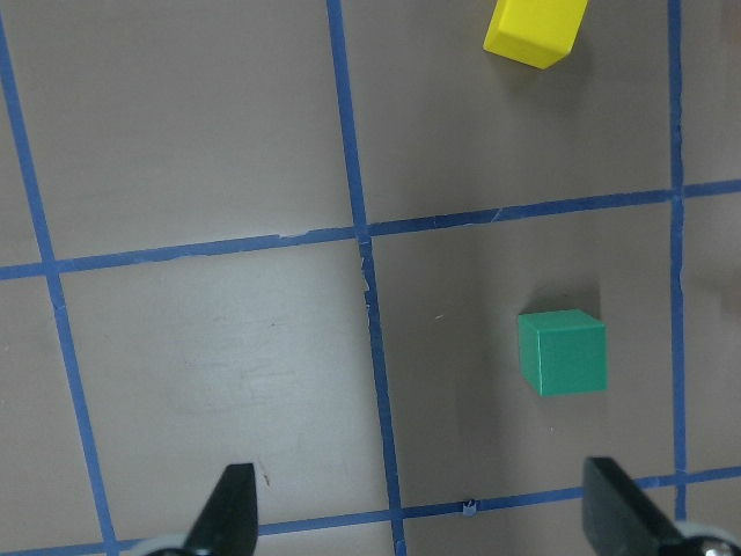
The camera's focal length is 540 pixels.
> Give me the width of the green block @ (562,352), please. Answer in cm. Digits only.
6.7
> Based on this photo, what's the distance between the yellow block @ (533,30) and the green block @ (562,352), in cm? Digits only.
21.5
